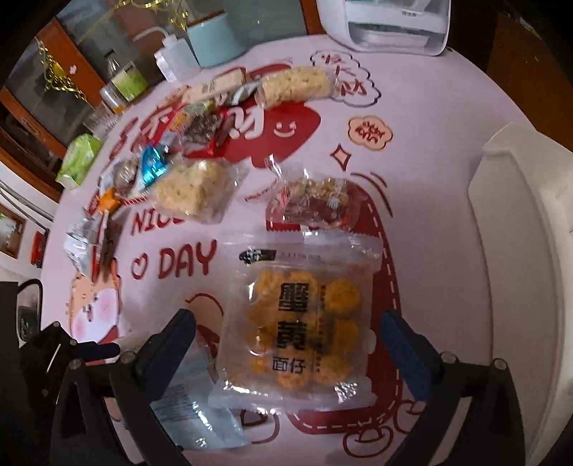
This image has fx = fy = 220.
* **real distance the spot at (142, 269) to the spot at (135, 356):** 16.9cm
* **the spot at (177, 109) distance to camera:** 30.1cm
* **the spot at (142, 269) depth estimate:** 19.8cm
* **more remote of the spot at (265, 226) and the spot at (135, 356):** the spot at (265, 226)
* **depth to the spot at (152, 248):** 20.4cm
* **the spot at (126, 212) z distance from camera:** 23.6cm
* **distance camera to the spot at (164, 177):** 19.5cm
